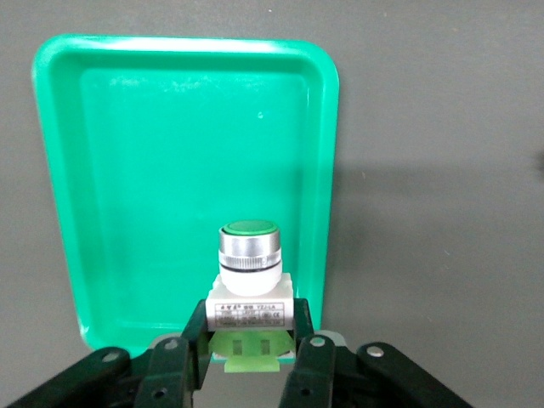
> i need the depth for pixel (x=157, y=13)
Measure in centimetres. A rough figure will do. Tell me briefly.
29 cm.
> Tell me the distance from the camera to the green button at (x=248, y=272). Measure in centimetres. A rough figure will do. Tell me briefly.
It's roughly 14 cm from the lens.
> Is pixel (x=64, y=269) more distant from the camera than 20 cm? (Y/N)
Y.
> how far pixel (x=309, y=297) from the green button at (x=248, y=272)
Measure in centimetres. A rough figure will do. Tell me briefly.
Close to 22 cm.
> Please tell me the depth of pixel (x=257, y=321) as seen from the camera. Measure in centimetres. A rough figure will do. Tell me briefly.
Somewhere near 14 cm.
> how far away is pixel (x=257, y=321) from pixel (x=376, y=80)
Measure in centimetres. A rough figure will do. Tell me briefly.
The distance is about 26 cm.
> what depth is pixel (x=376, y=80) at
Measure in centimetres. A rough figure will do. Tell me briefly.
Maybe 31 cm.
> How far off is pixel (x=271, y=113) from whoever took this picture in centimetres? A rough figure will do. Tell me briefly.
The depth is 31 cm.
